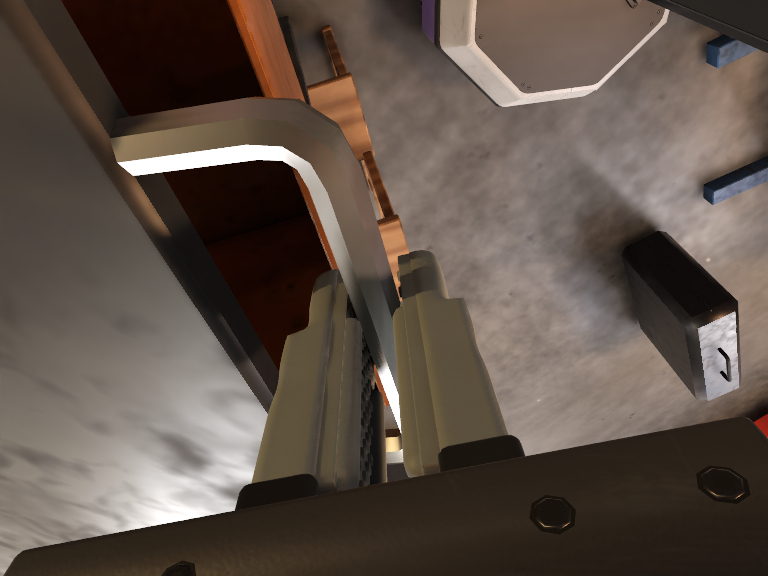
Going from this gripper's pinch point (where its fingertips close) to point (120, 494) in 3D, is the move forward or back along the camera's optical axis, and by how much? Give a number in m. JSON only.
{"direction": "forward", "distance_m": 0.079}

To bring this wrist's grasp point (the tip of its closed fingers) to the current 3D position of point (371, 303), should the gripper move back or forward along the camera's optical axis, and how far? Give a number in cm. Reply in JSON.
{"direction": "back", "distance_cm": 3.0}

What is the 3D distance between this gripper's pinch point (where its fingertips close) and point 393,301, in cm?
2.7

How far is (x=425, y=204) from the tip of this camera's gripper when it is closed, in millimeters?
1426

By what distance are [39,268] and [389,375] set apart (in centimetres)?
9.1

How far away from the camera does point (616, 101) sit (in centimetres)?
145.7

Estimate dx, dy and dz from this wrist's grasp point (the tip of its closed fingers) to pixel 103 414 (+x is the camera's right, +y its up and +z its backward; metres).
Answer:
(-0.095, -0.039, -0.026)

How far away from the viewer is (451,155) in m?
1.465

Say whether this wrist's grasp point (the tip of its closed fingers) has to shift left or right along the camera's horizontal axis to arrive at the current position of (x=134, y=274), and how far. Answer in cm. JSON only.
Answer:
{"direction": "left", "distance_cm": 5.9}

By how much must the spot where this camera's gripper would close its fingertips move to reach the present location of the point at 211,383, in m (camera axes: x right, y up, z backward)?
(-0.051, -0.024, -0.002)

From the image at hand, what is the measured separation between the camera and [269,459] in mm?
88

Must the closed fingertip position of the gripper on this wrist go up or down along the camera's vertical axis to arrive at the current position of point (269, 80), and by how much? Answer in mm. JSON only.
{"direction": "up", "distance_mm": 99}

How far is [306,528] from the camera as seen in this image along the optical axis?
63 millimetres

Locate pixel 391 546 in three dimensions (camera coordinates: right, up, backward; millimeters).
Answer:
(1, -28, -58)

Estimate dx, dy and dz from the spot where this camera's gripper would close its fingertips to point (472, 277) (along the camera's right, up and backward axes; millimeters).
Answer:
(296, 39, -1628)

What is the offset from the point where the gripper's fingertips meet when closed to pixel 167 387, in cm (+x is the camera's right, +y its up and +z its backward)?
(-6.6, -2.6, -0.7)

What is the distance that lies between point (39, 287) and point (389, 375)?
0.302 feet

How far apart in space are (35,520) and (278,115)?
288mm

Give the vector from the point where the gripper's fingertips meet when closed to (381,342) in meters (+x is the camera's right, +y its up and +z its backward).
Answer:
(-0.001, -0.009, 0.021)

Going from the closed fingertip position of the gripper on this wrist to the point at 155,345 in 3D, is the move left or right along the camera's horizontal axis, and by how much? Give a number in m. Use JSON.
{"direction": "left", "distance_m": 0.063}
